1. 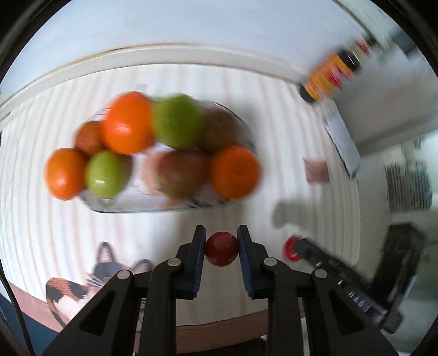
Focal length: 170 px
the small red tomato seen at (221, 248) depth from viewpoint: 106 millimeters
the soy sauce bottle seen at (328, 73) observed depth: 231 millimeters
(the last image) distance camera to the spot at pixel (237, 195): 188 millimeters
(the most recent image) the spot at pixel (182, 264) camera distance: 73 millimeters
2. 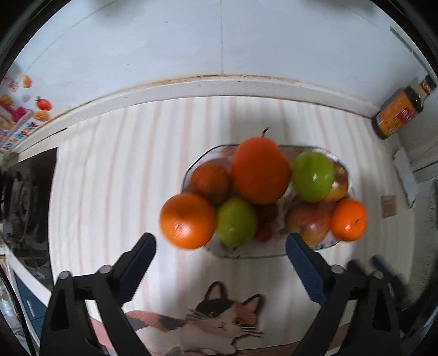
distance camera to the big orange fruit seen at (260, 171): 177 millimeters
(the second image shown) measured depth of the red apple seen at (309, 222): 175 millimeters
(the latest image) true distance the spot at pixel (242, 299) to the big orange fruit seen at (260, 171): 195 millimeters
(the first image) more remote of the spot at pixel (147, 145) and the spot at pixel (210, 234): The spot at pixel (210, 234)
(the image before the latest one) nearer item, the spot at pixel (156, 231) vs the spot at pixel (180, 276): The spot at pixel (180, 276)
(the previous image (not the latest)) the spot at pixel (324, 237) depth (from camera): 296 millimeters
